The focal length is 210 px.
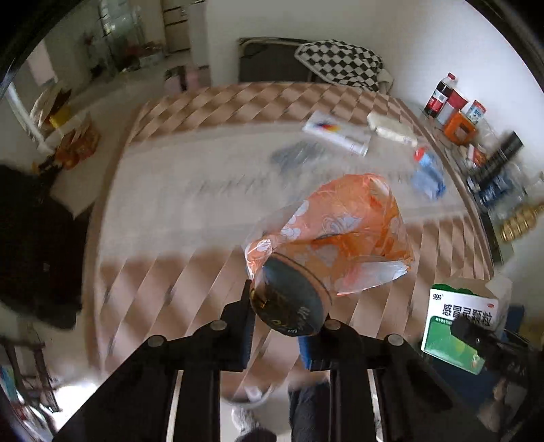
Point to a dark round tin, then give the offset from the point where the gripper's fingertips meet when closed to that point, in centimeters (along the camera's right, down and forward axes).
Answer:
(288, 299), offset (0.6, -1.1, -6.3)

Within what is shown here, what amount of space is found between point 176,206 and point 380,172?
1.226ft

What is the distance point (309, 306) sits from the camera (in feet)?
0.216

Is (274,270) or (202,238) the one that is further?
(202,238)

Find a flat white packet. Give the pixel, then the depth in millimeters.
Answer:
(337, 131), 387 millimeters

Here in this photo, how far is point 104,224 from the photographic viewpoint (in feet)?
0.948

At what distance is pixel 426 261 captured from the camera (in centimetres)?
28.9

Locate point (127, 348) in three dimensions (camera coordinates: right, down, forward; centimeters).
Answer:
(-21.5, 17.5, 21.2)

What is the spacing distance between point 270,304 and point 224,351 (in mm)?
24

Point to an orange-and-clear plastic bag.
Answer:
[340,235]

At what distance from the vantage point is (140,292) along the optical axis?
0.250m

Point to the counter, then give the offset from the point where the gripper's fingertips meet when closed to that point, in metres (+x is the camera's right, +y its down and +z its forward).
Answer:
[176,217], offset (-0.152, -0.055, 0.172)

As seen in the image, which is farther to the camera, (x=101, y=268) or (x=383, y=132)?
(x=383, y=132)

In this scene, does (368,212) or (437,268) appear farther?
(437,268)

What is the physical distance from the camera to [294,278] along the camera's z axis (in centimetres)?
6.7

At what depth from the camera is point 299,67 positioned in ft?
2.519

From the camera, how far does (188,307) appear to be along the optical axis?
25.1 centimetres

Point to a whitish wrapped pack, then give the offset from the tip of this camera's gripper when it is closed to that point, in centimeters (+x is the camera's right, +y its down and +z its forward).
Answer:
(390,130), offset (27.8, -27.0, 25.8)

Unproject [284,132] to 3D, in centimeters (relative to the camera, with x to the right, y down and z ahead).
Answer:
(2.3, -19.6, 38.6)

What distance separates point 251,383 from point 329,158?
38.9cm

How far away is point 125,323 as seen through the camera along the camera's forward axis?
0.750 feet

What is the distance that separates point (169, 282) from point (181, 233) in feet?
0.249

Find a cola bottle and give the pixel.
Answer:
(441,93)
